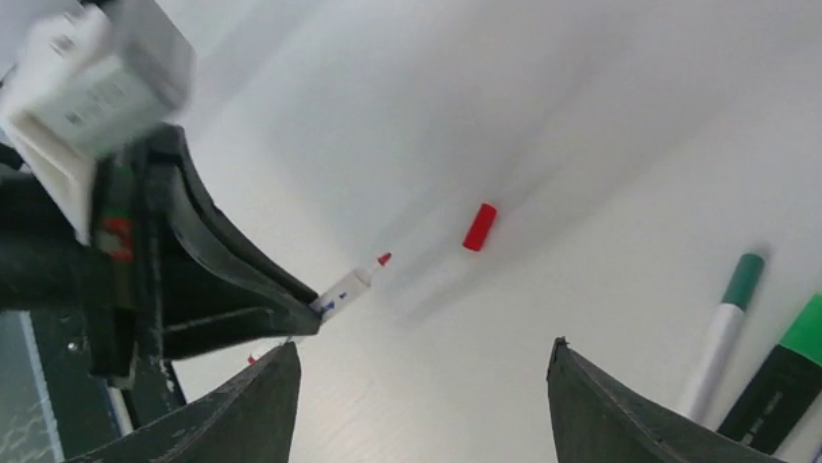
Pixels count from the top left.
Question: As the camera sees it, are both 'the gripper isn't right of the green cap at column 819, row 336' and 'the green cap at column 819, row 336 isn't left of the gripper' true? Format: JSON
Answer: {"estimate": "yes"}

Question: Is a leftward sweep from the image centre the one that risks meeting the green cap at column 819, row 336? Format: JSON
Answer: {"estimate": "no"}

